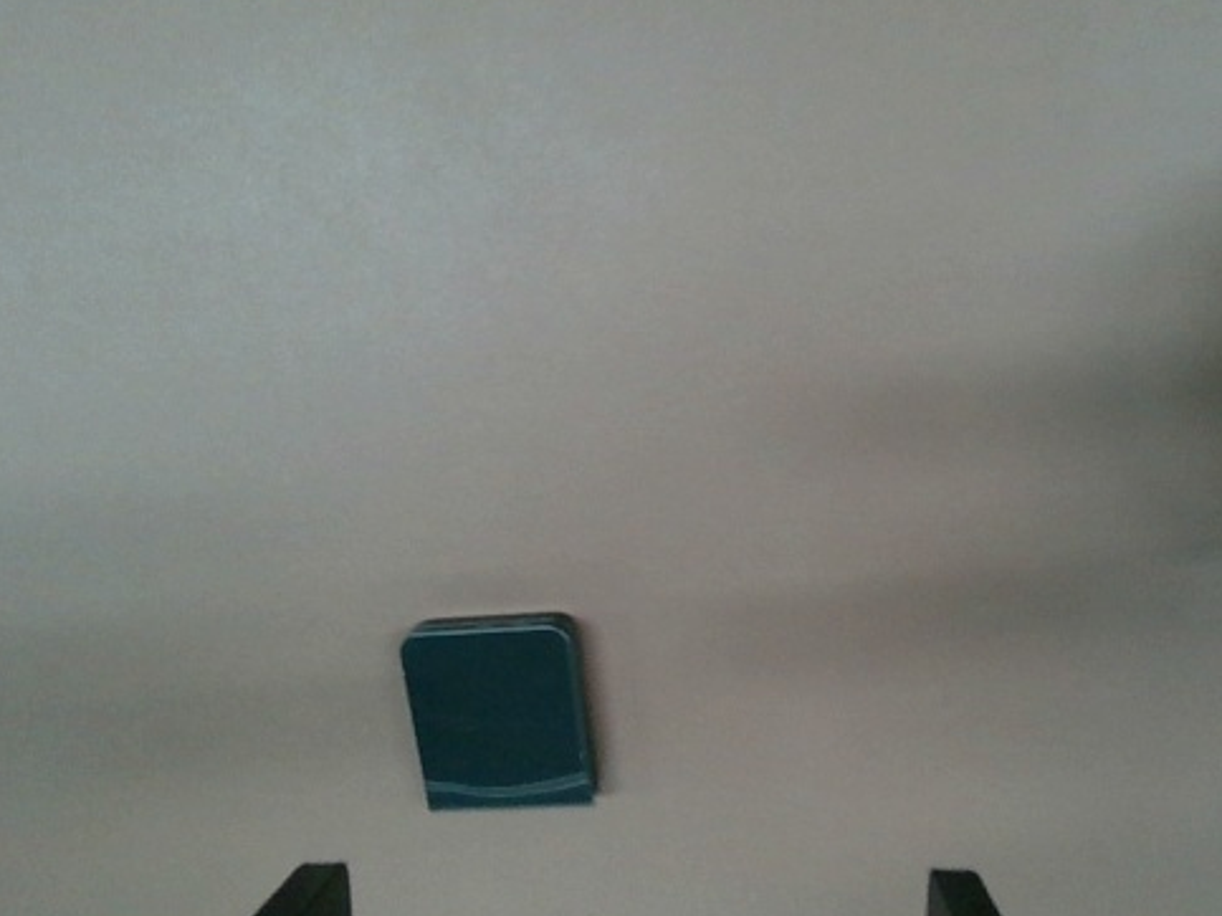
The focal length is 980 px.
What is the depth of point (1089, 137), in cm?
34.5
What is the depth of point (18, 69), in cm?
36.2
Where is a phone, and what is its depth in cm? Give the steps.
Position in the image: (499, 714)
Edges: (413, 721), (590, 705)
Size in pixels = sqrt((590 - 413)^2 + (721 - 705)^2) = 178 px
Physical size: about 7.4 cm
Distance from the camera = focal length * physical size / size in pixels = 980 * 7.4 / 178 = 40.7 cm
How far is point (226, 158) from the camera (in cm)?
36.6
